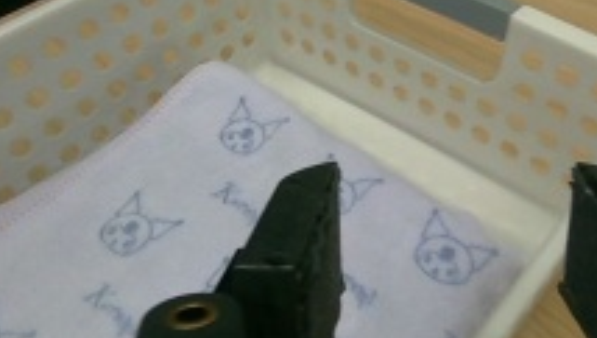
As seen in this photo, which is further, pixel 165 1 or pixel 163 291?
pixel 165 1

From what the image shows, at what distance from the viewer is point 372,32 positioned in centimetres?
27.4

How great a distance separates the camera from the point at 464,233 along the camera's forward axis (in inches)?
8.37

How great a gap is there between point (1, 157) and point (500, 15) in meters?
0.202

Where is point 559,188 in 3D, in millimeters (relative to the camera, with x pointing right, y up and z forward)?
(107, -8, 237)

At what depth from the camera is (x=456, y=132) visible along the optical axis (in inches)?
10.48

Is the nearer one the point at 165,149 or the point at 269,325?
the point at 269,325

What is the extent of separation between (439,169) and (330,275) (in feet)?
0.639

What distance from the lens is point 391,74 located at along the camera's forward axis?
0.910ft

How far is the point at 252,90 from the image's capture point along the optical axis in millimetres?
273

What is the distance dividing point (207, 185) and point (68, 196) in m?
0.056

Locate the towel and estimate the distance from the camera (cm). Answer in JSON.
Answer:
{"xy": [149, 230], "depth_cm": 23.9}

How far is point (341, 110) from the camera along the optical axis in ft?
1.013

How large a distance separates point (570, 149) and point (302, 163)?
10.6cm

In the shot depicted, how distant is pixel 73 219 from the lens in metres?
0.249

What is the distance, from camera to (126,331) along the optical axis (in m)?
0.212

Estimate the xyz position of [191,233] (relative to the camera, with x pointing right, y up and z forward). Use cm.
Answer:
(-3.8, -2.4, 23.5)
